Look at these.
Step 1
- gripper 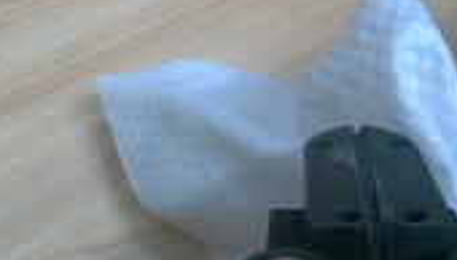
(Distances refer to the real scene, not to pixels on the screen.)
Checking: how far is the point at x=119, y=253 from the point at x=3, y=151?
about 0.040 m
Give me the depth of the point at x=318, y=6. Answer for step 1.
about 0.205 m
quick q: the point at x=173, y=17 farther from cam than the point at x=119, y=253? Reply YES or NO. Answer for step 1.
YES
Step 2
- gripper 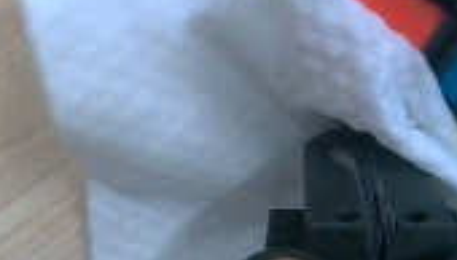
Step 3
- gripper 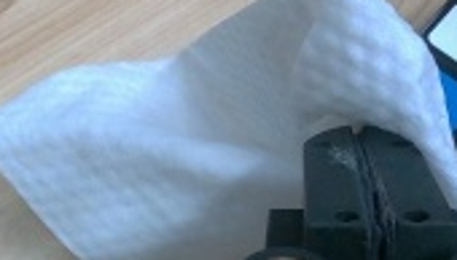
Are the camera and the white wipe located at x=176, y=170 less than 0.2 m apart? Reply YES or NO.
YES
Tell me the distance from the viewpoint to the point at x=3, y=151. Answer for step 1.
about 0.155 m
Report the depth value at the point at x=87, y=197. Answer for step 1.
about 0.152 m
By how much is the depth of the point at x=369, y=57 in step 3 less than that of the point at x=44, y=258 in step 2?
0.029 m
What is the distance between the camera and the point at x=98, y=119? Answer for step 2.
about 0.091 m
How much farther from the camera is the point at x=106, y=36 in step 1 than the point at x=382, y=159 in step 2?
0.106 m
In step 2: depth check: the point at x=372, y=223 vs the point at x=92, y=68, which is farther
the point at x=92, y=68
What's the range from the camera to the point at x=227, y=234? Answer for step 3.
about 0.100 m
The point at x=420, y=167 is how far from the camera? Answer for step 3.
about 0.076 m
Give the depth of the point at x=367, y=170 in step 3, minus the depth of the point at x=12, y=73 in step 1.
-0.092 m
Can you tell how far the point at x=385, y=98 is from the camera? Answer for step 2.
about 0.073 m
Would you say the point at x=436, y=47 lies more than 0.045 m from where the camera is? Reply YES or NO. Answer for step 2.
YES
